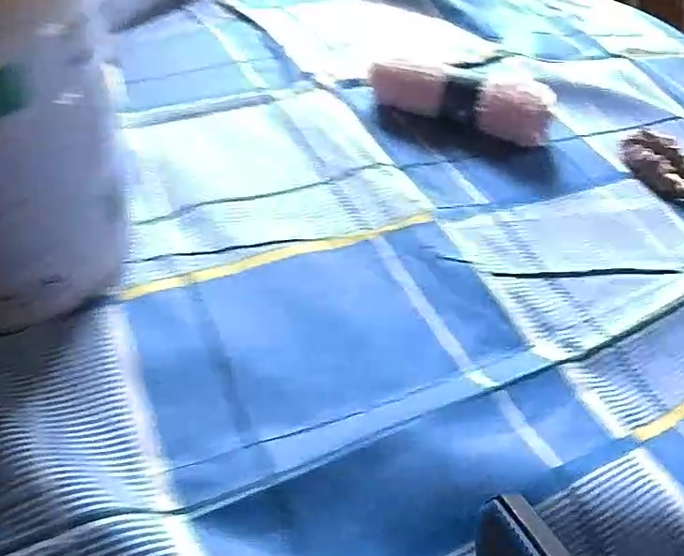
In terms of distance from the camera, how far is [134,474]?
0.189 m

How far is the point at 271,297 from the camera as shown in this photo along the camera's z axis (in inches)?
10.24

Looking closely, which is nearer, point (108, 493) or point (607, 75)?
point (108, 493)

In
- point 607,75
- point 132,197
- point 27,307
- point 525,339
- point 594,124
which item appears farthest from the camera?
point 607,75

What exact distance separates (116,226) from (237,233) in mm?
63

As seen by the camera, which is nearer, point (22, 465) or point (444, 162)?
point (22, 465)

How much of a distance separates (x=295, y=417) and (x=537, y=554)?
0.459 ft

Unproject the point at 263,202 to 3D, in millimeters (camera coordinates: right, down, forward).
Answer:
(-41, -41, 305)

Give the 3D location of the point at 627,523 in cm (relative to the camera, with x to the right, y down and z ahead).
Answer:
(11.3, 8.9, 18.7)

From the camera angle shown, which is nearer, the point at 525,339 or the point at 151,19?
the point at 525,339

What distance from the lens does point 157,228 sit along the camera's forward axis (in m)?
0.284

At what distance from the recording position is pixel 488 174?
348 millimetres

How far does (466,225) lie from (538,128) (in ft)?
0.337

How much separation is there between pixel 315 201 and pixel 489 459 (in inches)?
6.53

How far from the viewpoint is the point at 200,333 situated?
0.241 meters

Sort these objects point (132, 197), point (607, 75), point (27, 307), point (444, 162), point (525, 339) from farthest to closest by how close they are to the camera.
point (607, 75), point (444, 162), point (132, 197), point (525, 339), point (27, 307)

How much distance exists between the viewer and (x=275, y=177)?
32.2cm

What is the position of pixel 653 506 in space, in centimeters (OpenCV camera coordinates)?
(12.7, 8.5, 19.1)

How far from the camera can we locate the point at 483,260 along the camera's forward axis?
292 mm

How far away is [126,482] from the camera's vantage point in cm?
18.5

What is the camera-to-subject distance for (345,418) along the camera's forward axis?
219 millimetres

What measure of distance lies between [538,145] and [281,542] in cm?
30.9

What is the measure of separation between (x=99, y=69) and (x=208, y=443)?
15.4 centimetres
